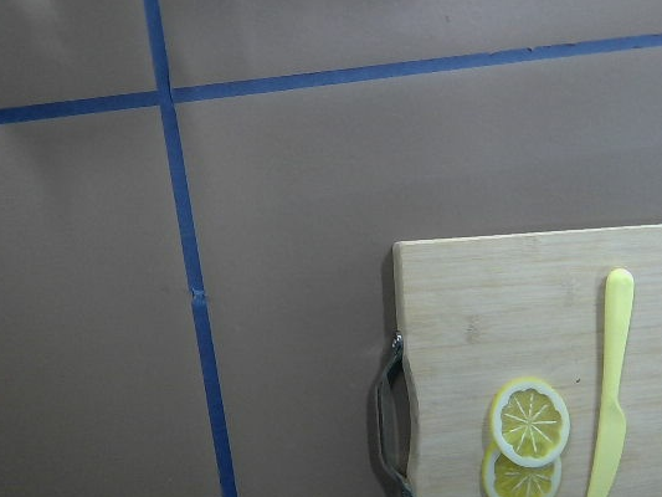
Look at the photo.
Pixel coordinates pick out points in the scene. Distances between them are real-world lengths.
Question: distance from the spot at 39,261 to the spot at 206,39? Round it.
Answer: 18 centimetres.

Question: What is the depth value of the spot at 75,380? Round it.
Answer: 37 centimetres.

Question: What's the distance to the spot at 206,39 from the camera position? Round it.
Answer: 39 centimetres.

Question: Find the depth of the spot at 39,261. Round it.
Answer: 37 centimetres.

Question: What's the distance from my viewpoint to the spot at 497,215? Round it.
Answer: 42 centimetres.

